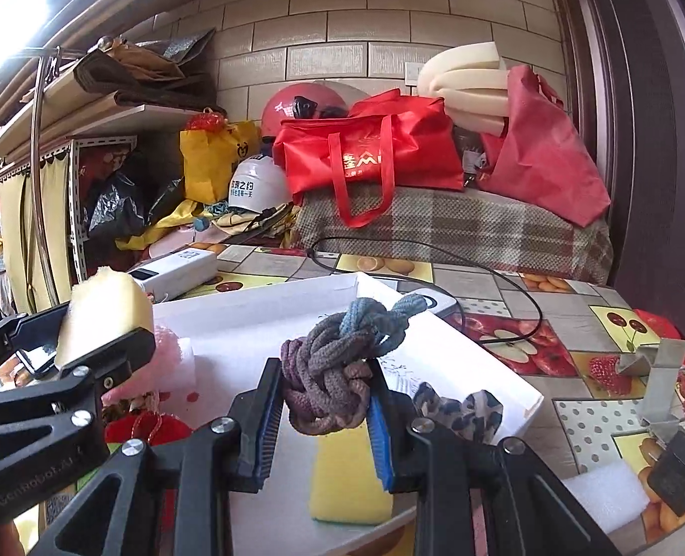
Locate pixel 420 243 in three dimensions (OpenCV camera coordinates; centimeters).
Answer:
(15.5, -6.9, 60.3)

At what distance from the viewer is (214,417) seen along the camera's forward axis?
0.189 m

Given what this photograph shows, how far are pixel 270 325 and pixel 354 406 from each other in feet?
0.760

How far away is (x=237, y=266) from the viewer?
19.44 inches

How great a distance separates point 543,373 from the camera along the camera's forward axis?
0.251 meters

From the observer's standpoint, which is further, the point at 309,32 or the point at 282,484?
the point at 309,32

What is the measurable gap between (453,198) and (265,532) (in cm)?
60.8

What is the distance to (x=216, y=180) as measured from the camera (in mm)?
781

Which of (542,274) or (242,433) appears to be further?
(542,274)

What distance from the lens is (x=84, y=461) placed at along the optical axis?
0.054m

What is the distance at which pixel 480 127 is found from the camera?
636mm

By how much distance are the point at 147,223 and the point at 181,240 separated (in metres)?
0.141

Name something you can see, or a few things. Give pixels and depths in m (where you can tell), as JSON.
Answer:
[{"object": "yellow sponge", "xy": [352, 484], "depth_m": 0.125}, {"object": "grey clip", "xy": [657, 379]}, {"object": "leopard scrunchie", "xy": [457, 409], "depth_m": 0.145}, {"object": "box", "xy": [276, 304], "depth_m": 0.317}, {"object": "white foam block", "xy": [607, 494]}, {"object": "knotted purple-blue rope toy", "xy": [336, 364]}]

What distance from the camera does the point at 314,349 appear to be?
0.107m

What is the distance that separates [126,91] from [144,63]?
20.1cm

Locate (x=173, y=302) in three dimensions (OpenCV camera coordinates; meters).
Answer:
(-0.161, 0.023, 0.264)

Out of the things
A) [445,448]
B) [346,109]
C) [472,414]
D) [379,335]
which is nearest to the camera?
[445,448]

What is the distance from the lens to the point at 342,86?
2.377ft
